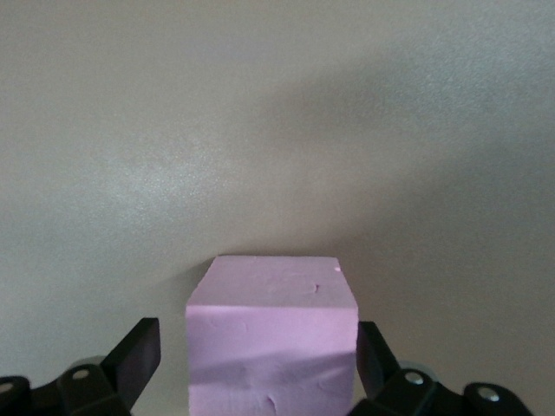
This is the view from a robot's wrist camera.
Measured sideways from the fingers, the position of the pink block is 0.8 cm right.
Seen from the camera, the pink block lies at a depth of 12.4 cm.
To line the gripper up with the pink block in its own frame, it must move 2.5 cm up.
